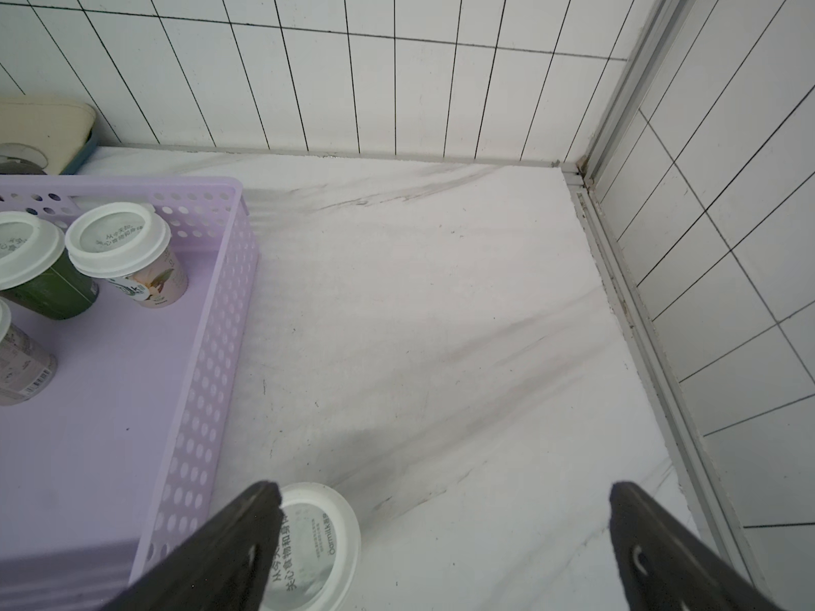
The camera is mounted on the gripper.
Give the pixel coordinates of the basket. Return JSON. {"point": [196, 438]}
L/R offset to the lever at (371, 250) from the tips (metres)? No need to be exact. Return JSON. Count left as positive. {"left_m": null}
